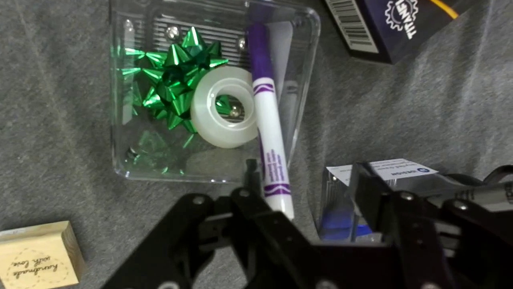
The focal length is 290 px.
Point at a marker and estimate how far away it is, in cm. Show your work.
Location: (270, 129)
Opposite edges: (256, 123), (280, 120)
Size in the image = √((280 - 256)² + (123 - 120)²) = 24 px
True size ≈ 1.5 cm
Distance = focal length × true size / size in the image = 290 × 1.5 / 24 = 18.1 cm
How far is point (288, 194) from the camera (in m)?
0.160
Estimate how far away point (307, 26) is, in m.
0.221
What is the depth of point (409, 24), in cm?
18.2
